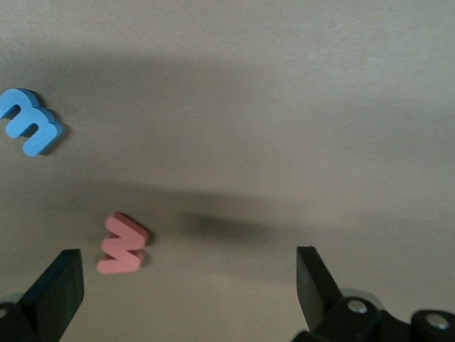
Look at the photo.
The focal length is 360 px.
**Distance from the jaw tips to the salmon letter located at (122, 244) along the approach axis? [inches] Leave out the unit.**
1.7

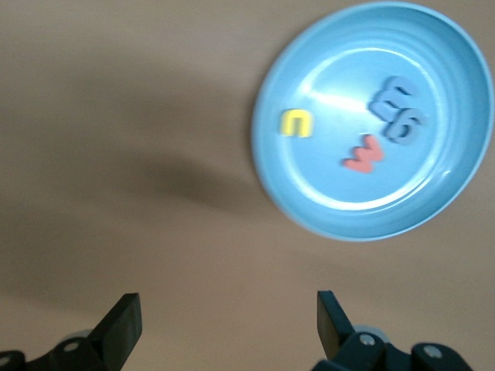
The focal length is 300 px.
**Distance from the jaw tips to the blue plate located at (309, 209) along the approach axis? [inches] Leave out the unit.**
4.6

